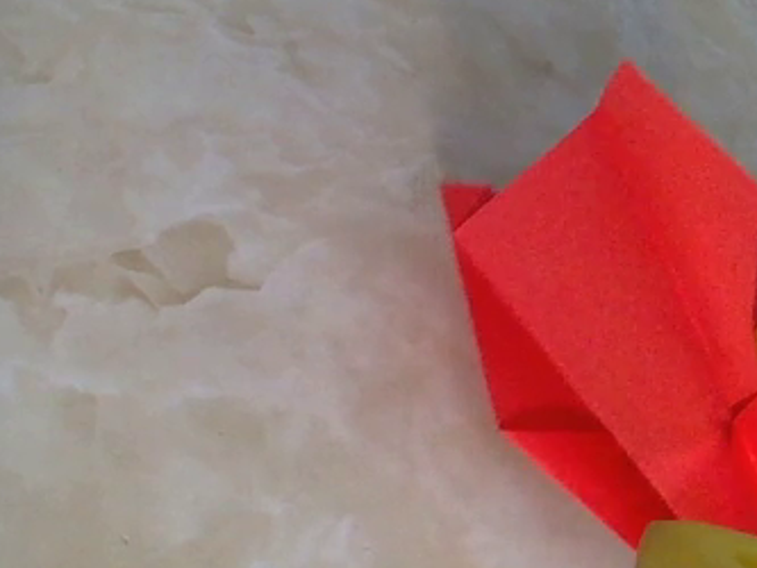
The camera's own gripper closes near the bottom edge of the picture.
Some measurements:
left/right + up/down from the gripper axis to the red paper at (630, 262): It's 9.5 cm to the right and 4.7 cm down.
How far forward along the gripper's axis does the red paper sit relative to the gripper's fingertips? Approximately 15.9 cm.
